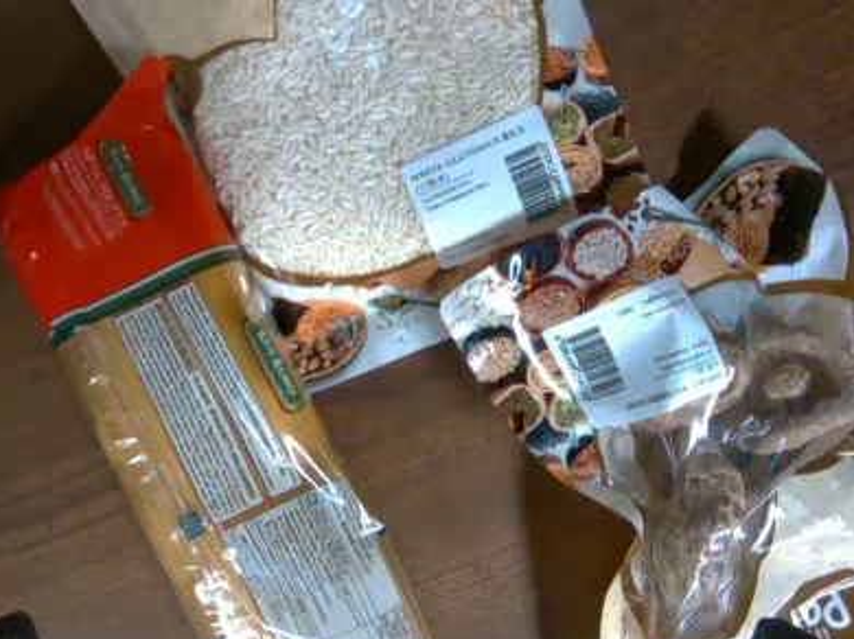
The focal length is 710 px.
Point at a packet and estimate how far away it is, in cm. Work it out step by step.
Pixel: (268, 543)
Edges: (134, 506), (319, 421)
Span in pixels = sqrt((319 - 134)**2 + (506 - 421)**2) = 204 px
Physical span ~ 7.1 cm
Distance from the camera = focal length * physical span / span in pixels = 710 * 7.1 / 204 = 24.7 cm
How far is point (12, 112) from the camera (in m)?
0.267
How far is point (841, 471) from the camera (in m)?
0.244
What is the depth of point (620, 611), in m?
0.248
